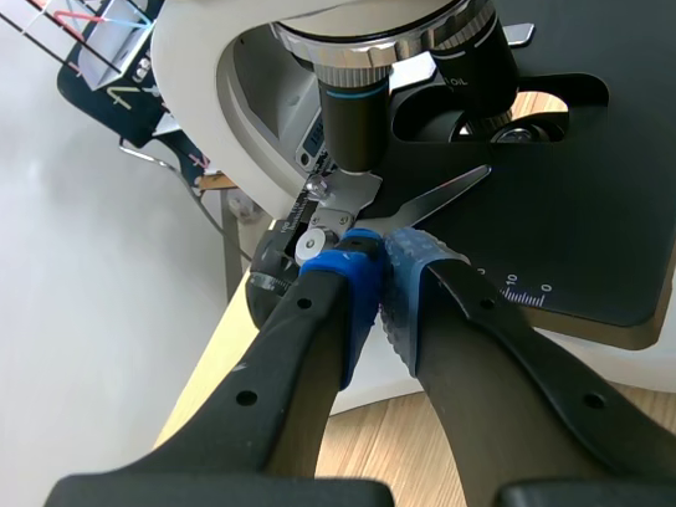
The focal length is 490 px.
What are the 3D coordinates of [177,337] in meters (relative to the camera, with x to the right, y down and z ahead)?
(-0.447, 0.233, 1.354)

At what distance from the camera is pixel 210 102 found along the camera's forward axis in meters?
0.18

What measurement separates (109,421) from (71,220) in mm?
493

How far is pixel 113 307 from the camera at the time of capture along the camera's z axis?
122.0cm

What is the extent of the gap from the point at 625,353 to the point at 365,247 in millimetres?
171

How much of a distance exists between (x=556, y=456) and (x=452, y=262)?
4.8 cm

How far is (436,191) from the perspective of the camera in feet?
0.54

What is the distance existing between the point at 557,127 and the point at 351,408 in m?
0.25

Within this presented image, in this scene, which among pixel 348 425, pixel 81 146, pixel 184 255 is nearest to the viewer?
pixel 348 425

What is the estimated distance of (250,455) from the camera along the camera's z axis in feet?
0.20

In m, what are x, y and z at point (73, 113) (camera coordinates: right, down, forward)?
(-0.690, -0.366, 1.270)

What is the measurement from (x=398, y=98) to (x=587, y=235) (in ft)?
0.33

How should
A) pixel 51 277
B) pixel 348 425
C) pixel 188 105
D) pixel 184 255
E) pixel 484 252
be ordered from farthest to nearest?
pixel 184 255, pixel 51 277, pixel 348 425, pixel 188 105, pixel 484 252

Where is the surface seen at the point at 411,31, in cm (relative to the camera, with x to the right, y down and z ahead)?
(1.8, -5.5, 12.1)

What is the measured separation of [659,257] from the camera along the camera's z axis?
0.12 meters

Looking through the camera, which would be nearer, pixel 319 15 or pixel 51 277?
pixel 319 15

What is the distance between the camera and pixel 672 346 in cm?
21.6

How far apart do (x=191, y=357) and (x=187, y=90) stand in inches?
51.13

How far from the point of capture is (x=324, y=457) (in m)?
0.35

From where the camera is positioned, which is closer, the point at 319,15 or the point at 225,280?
the point at 319,15

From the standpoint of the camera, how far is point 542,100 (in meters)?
0.40

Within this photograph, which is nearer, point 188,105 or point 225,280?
point 188,105

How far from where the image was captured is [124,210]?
1327 mm
